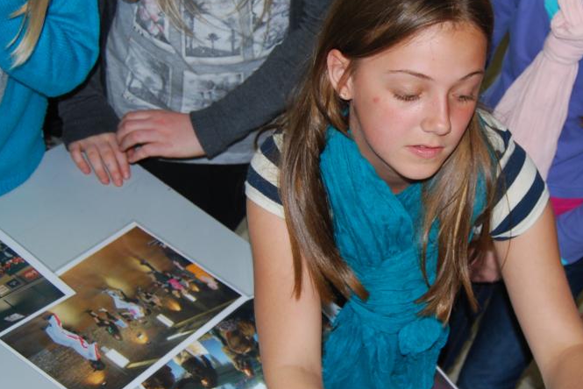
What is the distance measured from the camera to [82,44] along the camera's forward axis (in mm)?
1673

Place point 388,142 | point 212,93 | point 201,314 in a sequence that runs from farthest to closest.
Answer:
point 212,93
point 201,314
point 388,142

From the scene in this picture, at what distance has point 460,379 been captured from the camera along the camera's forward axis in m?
2.17

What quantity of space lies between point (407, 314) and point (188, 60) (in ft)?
2.24

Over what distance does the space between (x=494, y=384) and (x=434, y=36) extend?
1.08 m

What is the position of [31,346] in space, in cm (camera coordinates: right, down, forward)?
(-41, 24, 153)

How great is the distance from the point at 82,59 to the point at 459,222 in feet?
2.39

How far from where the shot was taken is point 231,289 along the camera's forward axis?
1.65 meters

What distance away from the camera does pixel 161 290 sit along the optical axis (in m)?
1.63

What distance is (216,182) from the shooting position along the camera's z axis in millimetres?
2020

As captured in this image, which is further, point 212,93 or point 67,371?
point 212,93

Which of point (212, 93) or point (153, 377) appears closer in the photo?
point (153, 377)

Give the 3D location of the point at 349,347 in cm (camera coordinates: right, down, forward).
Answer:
(9, 25, 151)

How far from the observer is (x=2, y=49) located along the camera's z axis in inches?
61.0

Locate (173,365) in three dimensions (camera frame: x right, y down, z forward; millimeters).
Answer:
(-187, 274, 1524)

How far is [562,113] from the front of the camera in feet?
5.93

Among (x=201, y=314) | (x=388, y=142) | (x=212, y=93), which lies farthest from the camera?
(x=212, y=93)

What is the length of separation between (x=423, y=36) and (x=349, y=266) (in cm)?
39

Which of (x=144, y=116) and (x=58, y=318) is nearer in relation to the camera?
(x=58, y=318)

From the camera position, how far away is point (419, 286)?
1.49 meters

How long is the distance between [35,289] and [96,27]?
1.54 ft

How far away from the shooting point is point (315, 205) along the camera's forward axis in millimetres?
1430

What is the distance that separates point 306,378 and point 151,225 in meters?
0.49
